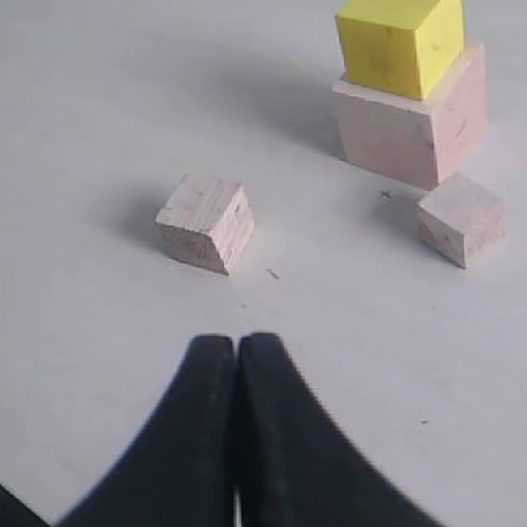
1. Moving the yellow cube located at (403, 24) toward the small wooden cube located at (205, 223): is that a move to the left or to the right in this view?
Left
2. To get to the small wooden cube located at (205, 223), does the yellow cube located at (403, 24) need to travel up or down in the frame?
Down
3. Is the small wooden cube located at (205, 223) wider than what fits between fingers that open to 1 in? (Y/N)
Y
